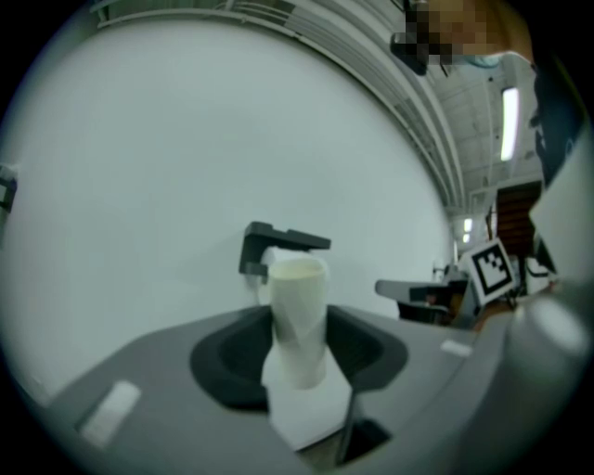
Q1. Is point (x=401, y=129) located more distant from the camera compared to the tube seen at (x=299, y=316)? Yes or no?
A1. yes

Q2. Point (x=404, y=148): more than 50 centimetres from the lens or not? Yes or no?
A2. yes

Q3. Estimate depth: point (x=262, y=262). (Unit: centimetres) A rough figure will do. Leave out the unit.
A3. 30

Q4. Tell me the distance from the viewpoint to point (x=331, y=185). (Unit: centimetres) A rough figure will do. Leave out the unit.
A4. 43

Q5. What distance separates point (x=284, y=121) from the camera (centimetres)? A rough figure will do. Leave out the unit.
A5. 37

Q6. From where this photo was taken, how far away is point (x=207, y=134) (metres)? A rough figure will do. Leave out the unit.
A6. 0.26

